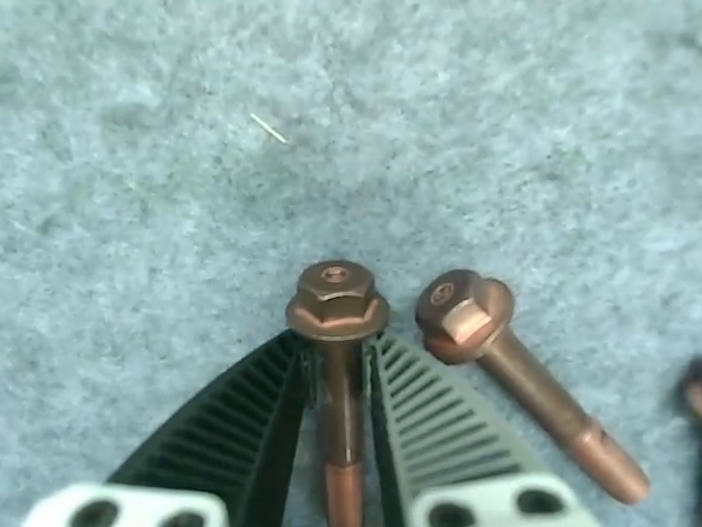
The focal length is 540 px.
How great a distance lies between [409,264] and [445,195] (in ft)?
0.054

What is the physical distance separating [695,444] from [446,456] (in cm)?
8.0

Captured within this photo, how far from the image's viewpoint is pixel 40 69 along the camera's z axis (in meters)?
0.103

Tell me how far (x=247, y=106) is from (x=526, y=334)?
76 mm

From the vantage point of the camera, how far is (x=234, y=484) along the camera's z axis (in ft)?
0.275

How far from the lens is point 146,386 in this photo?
127 mm

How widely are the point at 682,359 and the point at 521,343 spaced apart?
39 mm

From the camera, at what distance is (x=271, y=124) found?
0.106 meters

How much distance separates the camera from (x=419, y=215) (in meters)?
0.112

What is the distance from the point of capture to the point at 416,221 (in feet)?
0.367

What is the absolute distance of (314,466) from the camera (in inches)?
5.28

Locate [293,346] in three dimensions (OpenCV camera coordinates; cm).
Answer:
(-1.2, 1.8, 11.6)

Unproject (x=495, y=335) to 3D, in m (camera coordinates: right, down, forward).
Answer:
(0.027, 0.014, 0.104)

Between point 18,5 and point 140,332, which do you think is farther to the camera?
point 140,332

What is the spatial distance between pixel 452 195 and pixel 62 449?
4.42 inches

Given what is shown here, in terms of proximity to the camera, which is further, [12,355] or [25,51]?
[12,355]

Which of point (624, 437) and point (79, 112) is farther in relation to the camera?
point (624, 437)

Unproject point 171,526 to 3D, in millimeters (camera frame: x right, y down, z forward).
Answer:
(-24, 35, 72)

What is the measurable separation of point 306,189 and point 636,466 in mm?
100

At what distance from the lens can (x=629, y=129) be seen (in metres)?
0.105

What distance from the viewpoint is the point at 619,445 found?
13.0 cm
